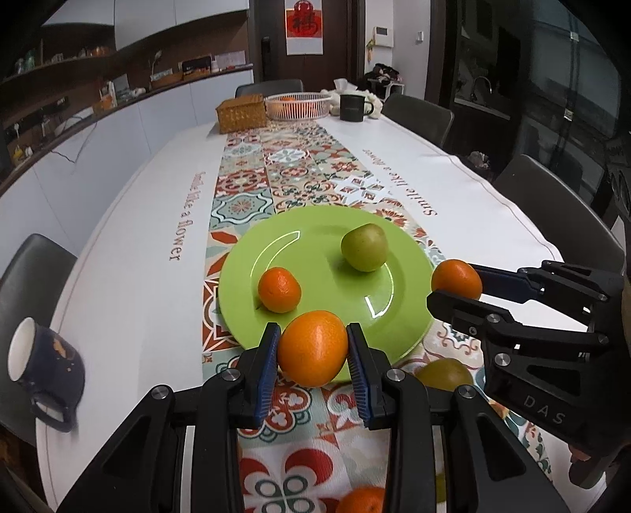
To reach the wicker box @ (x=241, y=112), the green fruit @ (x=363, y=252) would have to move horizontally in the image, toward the left.
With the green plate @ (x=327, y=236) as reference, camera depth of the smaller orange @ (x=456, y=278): closer.
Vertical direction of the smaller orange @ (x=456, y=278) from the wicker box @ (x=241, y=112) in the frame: down
